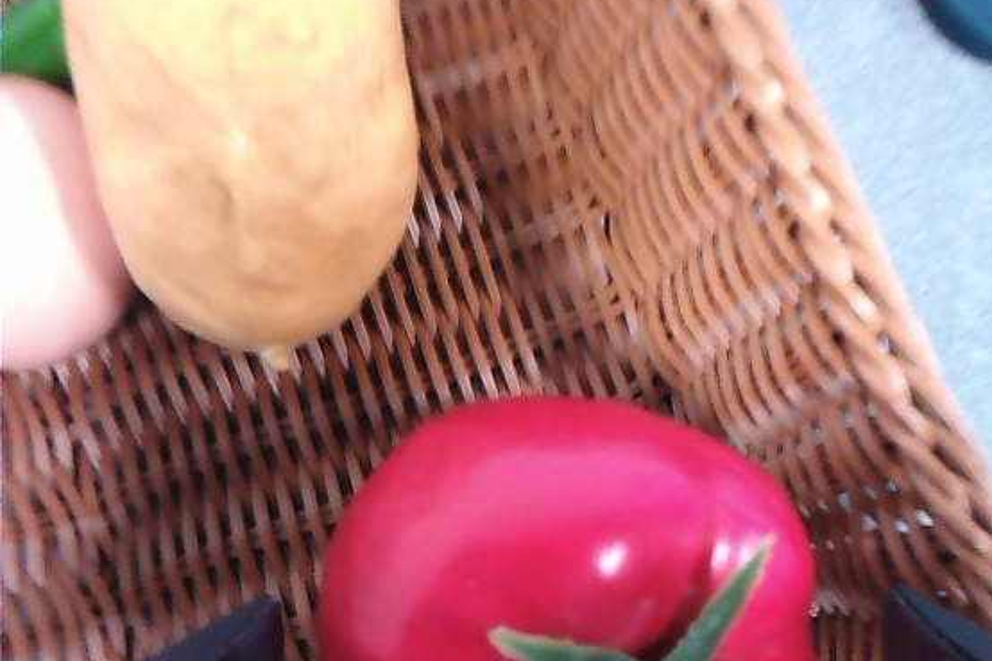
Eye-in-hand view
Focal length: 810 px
After the green vegetable at (33, 51) and the tomato at (570, 520) trade places, the tomato at (570, 520) ends up on which side of where it started in the image, left or right?
=> Left
Which image direction, left or right, takes a centred tool toward the green vegetable at (33, 51)?
=> Left
Ranking the objects by how close they appear to the image's bottom edge, closest first, does the tomato at (570, 520) rank above the green vegetable at (33, 51)?
=> Yes
